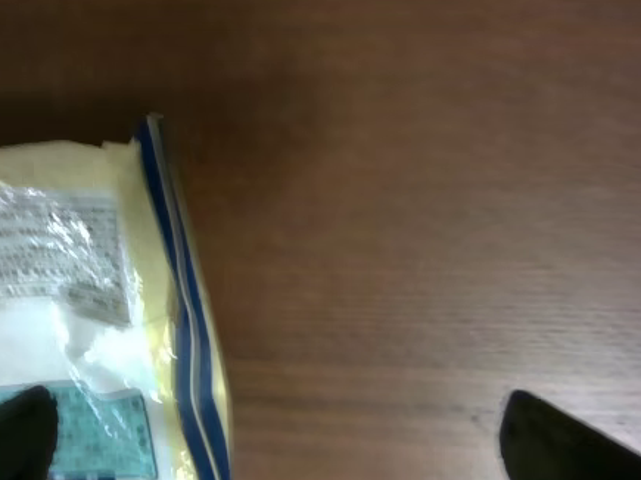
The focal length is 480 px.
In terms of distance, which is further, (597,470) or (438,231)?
(438,231)

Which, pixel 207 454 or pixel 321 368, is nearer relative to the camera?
pixel 207 454

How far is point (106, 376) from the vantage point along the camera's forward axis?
0.473 ft

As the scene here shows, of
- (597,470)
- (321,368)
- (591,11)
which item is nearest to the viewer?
(597,470)

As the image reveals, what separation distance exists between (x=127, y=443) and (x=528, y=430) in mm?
122

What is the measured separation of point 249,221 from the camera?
164mm

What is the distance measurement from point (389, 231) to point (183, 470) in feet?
0.342

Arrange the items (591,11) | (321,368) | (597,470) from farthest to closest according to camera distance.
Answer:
(321,368) → (591,11) → (597,470)

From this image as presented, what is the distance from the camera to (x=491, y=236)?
163 millimetres

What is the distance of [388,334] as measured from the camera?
0.171 m

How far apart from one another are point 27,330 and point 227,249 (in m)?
0.068

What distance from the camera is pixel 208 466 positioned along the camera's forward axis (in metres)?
0.153

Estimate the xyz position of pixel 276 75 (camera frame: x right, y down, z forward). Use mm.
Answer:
(-15, -53, 154)

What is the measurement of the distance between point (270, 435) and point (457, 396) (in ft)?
0.232

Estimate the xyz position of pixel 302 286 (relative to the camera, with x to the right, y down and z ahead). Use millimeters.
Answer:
(-7, 16, 169)

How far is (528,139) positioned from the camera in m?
0.156

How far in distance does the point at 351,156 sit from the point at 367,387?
0.273ft

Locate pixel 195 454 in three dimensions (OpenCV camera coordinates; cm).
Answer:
(-4.1, 7.0, 15.2)

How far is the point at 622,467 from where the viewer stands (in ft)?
0.222

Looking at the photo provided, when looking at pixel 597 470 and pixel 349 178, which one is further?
pixel 349 178

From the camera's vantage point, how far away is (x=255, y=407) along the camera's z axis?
17.9 centimetres

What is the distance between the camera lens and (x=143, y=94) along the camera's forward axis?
0.513 feet

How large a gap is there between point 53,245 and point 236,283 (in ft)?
0.201
